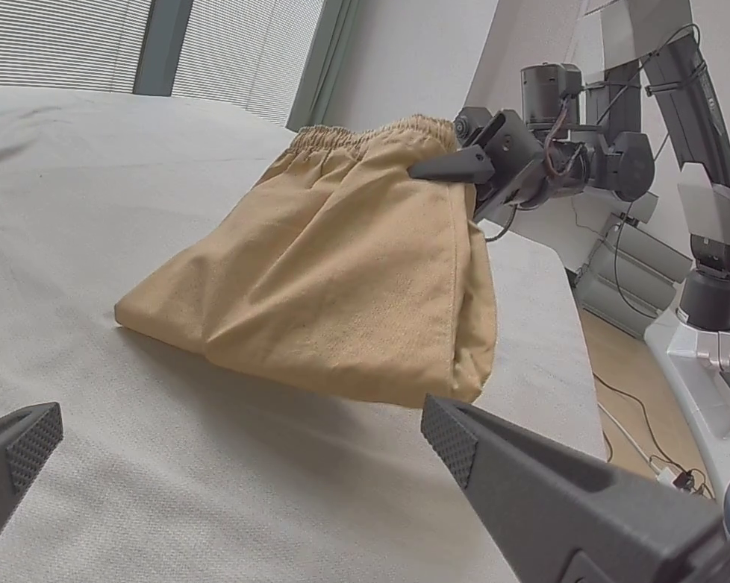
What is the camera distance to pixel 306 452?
0.268 m

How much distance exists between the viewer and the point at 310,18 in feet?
5.721

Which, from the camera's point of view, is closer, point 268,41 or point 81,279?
point 81,279

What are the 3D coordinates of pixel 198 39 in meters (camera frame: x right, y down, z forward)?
(-0.616, -1.010, 1.237)

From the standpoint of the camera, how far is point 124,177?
47.1cm

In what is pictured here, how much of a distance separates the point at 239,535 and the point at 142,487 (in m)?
0.060

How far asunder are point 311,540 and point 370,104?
2.126m

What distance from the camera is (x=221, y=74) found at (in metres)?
1.450

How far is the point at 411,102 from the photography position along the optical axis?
1955mm

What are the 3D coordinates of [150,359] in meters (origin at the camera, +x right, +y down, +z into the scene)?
(-0.153, 0.056, 0.258)

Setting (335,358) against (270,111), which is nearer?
(335,358)

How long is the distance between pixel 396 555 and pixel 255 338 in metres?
0.164

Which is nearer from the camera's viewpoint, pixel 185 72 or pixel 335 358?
pixel 335 358

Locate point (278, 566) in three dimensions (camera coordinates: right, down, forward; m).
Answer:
(-0.036, 0.153, 0.193)

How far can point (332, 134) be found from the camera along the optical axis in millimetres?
326

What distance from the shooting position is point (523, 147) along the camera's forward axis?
11.31 inches

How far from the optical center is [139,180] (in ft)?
1.594

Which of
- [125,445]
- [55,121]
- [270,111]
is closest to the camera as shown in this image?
[125,445]

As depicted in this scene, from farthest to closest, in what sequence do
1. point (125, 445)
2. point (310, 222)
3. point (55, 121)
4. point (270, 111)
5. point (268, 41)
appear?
point (270, 111) > point (268, 41) > point (55, 121) > point (310, 222) > point (125, 445)

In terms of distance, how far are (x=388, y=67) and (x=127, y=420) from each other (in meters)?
2.134

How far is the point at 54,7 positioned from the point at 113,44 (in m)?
0.272

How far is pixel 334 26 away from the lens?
1.735 metres

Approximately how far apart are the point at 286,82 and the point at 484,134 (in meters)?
1.898
